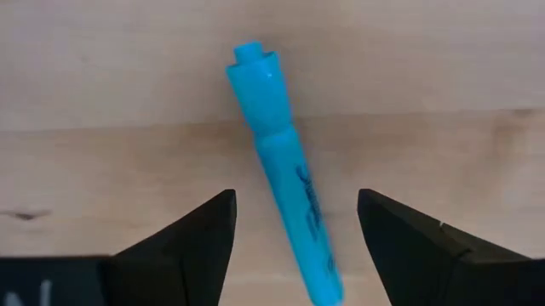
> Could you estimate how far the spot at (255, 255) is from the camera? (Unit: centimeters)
It's about 14.6 centimeters away.
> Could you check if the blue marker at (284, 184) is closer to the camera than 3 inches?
no
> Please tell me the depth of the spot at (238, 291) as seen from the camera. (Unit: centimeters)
That's 16.0 centimeters.
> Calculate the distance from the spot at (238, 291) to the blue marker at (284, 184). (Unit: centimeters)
Best guess: 9.3 centimeters.
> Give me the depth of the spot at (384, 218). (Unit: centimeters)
It's about 8.5 centimeters away.
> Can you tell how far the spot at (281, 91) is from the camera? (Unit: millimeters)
92 millimeters or so.
